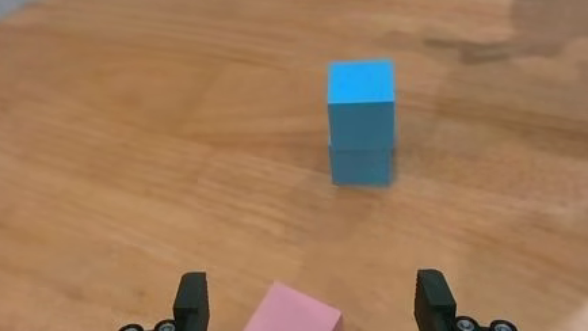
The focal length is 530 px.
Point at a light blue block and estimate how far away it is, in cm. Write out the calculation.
Pixel: (361, 91)
Opposite edges: (361, 61), (361, 148)
Apparent size = 148 - 61 = 87 px
Physical size ~ 4.1 cm
Distance from the camera = focal length * physical size / apparent size = 530 * 4.1 / 87 = 25.0 cm
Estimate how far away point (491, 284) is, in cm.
22.9
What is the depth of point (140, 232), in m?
0.278
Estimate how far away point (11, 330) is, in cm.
24.9
